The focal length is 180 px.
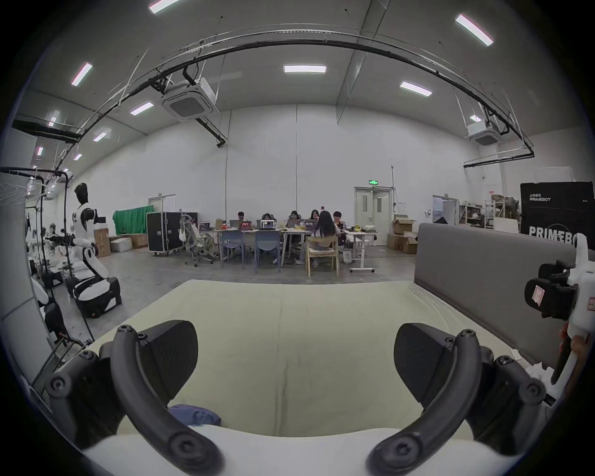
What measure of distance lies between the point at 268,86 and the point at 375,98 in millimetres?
3863

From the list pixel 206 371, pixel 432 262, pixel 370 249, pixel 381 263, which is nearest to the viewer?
pixel 206 371

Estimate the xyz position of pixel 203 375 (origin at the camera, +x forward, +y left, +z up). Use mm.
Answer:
(446, 339, -488)

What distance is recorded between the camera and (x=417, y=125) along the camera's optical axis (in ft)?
18.144

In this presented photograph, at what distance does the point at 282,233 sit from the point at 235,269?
1266mm

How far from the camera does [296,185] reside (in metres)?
5.976

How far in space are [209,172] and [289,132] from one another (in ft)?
11.177

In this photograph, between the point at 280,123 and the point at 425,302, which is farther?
the point at 280,123

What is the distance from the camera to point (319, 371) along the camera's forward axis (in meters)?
0.520

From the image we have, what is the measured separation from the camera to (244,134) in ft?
18.829

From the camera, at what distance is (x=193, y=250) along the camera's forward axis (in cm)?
352.2

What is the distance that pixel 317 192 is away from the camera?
6007 millimetres

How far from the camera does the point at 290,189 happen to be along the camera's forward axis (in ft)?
19.657

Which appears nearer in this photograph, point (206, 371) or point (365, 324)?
point (206, 371)

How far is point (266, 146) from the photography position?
5.801m

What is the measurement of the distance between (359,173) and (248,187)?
406.3 centimetres

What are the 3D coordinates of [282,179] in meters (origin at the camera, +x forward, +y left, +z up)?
(5.952, 0.532, 2.094)

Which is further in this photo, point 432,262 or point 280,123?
point 280,123

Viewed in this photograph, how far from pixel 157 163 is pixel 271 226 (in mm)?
6759

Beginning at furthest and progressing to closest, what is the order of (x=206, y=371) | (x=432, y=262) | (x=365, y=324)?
(x=432, y=262)
(x=365, y=324)
(x=206, y=371)

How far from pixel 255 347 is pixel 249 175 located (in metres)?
6.159

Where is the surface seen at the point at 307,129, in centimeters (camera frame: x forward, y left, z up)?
(571.5, -34.4, 404.9)

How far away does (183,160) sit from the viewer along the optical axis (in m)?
5.838
